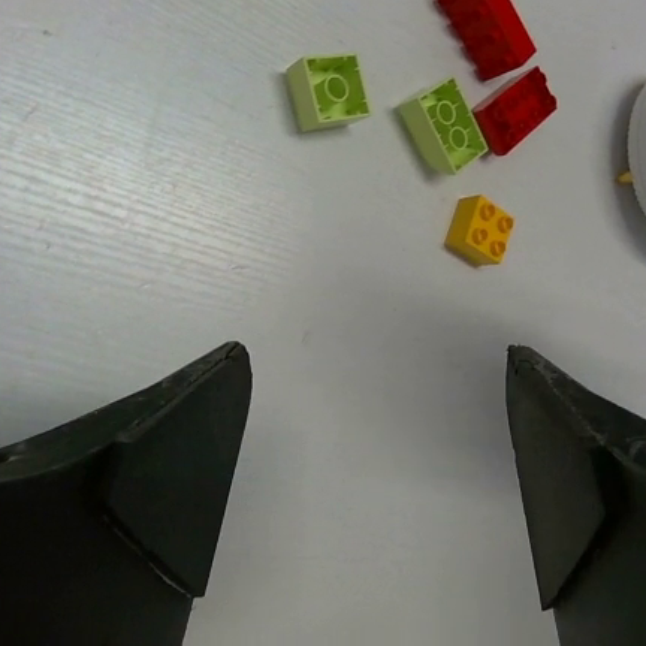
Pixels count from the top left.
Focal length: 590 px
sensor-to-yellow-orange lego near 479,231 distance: 34.2 cm
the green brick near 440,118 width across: 3.8 cm
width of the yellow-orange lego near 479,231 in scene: 3.6 cm
